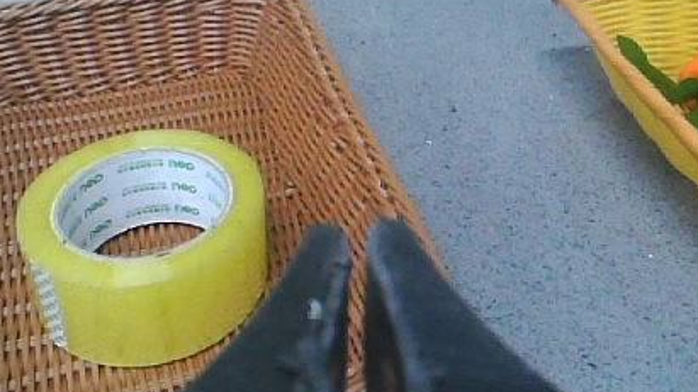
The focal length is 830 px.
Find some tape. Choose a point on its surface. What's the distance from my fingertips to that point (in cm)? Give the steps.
Where the fingertips would meet: pixel (351, 322), depth ≈ 11.6 cm
Tape: pixel (146, 309), depth ≈ 34.4 cm
Forward = object depth - fingertip depth = 34.4 - 11.6 = 22.8 cm
Right of the fingertips ≈ -8.5 cm
Down from the fingertips ≈ 5.9 cm
Distance = sqrt(forward^2 + right^2 + down^2) = sqrt(22.8^2 + (-8.5)^2 + 5.9^2) = 25.0 cm
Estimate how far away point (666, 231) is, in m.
0.463
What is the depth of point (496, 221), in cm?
46.9
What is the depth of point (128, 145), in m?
0.416
